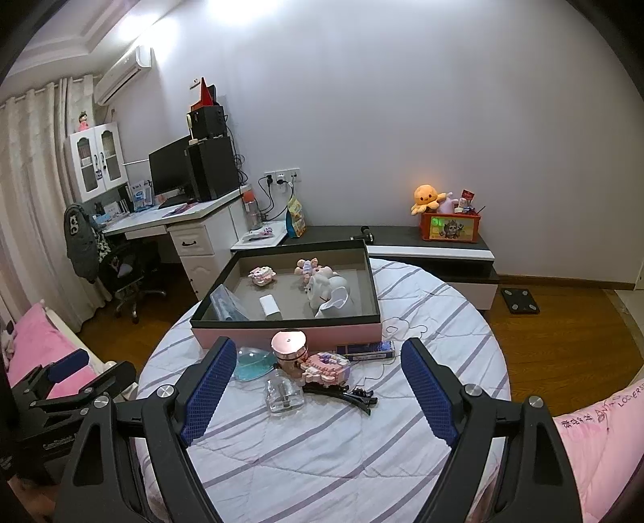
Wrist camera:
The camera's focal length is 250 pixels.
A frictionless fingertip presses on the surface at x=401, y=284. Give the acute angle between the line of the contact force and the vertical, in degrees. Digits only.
0
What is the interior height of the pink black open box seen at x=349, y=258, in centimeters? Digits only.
5.0
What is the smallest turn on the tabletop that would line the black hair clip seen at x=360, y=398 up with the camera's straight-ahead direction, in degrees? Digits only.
60
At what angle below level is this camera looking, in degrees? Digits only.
29
